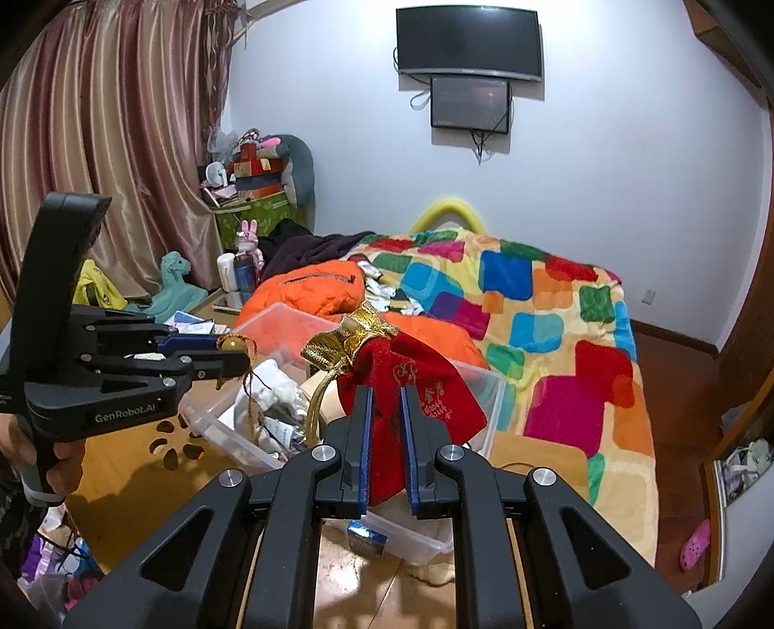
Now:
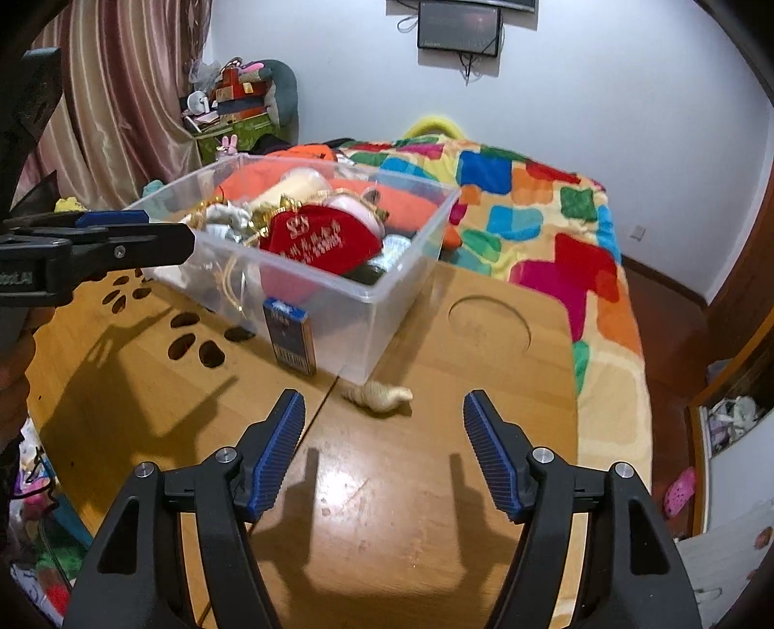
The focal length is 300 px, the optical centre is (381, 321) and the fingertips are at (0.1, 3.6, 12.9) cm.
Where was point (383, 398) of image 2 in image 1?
[442, 578]
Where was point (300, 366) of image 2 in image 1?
[372, 555]
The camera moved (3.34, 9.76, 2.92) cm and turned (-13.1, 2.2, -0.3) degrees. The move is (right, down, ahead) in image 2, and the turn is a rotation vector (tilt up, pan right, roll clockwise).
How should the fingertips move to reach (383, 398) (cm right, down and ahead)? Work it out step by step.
In image 1: (442, 578)
Lens distortion: too large to triangulate
Estimated depth: about 15.3 cm
Right of the camera = (x - centre x) * depth / focal length = (383 - 381) * 15.3 / 300 = 0.1 cm
Down from the camera = (y - centre y) * depth / focal length = (398 - 321) * 15.3 / 300 = 3.9 cm
From the fingertips = (right, down, depth) - fingertips = (0.1, 3.9, 15.3) - (0.1, 3.6, 12.9) = (0.0, 0.3, 2.4) cm
Between the fingers? no
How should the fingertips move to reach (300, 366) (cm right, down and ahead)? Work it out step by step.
In image 1: (372, 555)
Lens distortion: too large to triangulate
Estimated depth: about 16.8 cm
Right of the camera: about -4.7 cm
Down from the camera: about 2.6 cm
From the fingertips = (right, down, depth) - fingertips = (-4.7, 2.6, 16.8) - (0.1, 3.6, 12.9) = (-4.8, -1.0, 3.9) cm
Between the fingers? no
